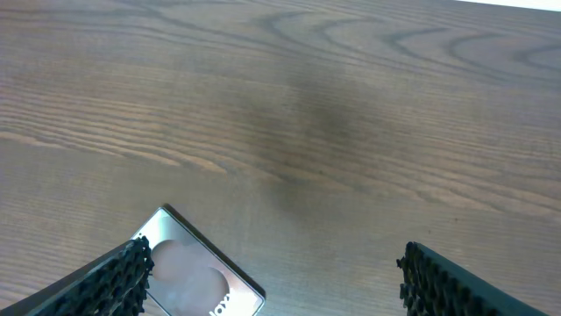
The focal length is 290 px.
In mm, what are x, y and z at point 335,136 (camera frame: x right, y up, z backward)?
(70, 29, -382)

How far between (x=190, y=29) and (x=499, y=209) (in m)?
0.500

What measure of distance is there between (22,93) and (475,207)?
0.628 meters

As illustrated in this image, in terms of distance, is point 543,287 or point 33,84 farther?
point 33,84

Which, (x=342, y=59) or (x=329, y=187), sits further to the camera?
(x=342, y=59)

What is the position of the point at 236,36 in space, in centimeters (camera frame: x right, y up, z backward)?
(-7.2, 18.8, -44.0)

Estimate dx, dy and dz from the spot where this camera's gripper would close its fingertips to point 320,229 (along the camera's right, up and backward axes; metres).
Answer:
(0.045, -0.051, -0.244)

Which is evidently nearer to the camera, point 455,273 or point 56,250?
point 455,273

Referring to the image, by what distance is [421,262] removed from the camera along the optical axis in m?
0.084

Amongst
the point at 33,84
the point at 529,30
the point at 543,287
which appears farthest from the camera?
the point at 529,30

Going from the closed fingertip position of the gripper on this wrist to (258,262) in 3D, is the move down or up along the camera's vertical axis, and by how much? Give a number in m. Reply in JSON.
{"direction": "down", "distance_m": 0.086}

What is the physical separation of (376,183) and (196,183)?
0.741ft

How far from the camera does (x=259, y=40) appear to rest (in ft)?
1.433

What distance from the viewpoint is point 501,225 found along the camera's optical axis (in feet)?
1.128

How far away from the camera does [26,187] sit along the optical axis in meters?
0.351

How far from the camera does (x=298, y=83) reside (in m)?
0.411

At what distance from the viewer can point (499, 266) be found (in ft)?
1.073

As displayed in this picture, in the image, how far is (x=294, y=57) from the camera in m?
0.427

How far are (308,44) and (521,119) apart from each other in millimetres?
322

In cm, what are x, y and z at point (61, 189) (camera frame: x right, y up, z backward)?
(-27.5, -3.8, -35.1)

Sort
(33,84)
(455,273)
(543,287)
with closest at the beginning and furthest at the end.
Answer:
(455,273) < (543,287) < (33,84)

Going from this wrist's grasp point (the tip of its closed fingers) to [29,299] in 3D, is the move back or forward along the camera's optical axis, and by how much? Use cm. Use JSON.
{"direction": "back", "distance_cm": 3.4}

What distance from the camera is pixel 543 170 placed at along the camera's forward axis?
36.9 cm

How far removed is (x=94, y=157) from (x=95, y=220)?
0.273 ft

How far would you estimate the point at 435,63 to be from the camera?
42.7 cm

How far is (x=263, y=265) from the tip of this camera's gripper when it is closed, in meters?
0.247

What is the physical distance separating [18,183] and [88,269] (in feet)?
1.300
